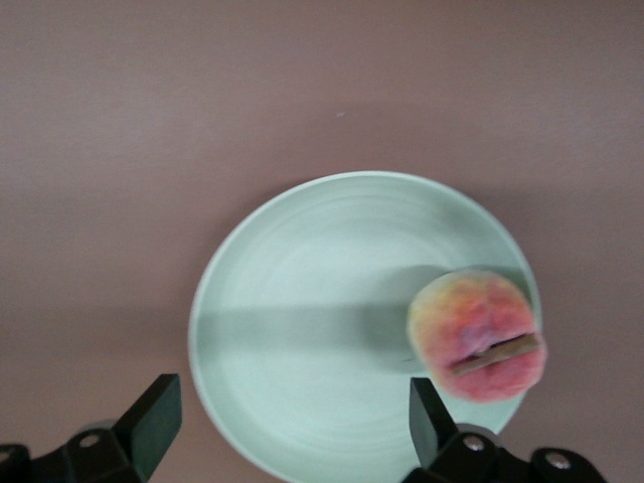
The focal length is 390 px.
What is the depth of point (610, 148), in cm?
25.8
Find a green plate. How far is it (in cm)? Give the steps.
Location: (302, 302)
Edges: (238, 452), (455, 192)
Size in the image = sqrt((455 - 238)^2 + (452 - 192)^2) = 339 px
Physical size: about 22.2 cm
Distance = focal length * physical size / size in the image = 390 * 22.2 / 339 = 25.5 cm
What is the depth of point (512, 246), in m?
0.242
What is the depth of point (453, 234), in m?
0.256
